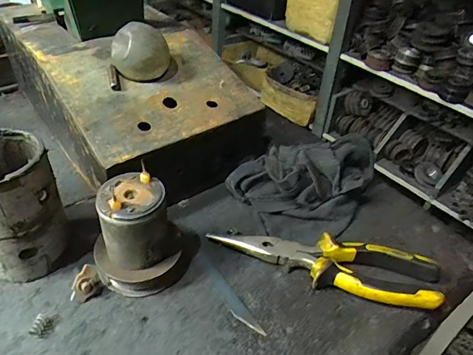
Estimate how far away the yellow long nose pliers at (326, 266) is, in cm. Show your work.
Edge pixels: (207, 233), (426, 280)
True span across the line of sight ≈ 19.6 cm
Apparent span = √((426 - 207)² + (280 - 233)²) = 224 px
Focal length ≈ 390 px
Distance from the camera = focal length × true span / apparent span = 390 × 19.6 / 224 = 34.1 cm
